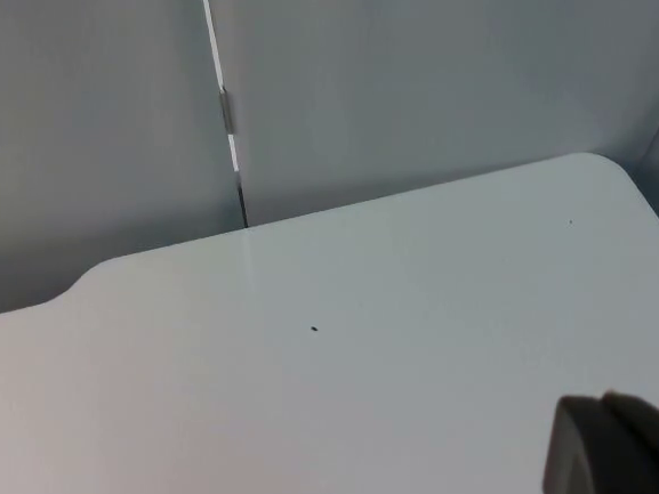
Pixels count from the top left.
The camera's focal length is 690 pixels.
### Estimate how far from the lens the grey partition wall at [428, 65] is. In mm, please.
549 millimeters from the camera.

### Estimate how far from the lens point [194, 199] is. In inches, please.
That's 24 inches.

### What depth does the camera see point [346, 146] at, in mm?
Approximately 602 millimeters.

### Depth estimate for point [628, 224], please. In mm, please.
Maybe 623 millimeters.

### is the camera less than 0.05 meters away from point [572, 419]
no

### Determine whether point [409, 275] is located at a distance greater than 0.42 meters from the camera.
yes

